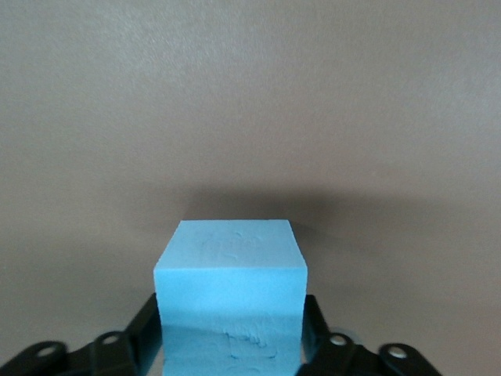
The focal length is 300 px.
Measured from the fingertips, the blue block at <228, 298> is 4.4 cm away.
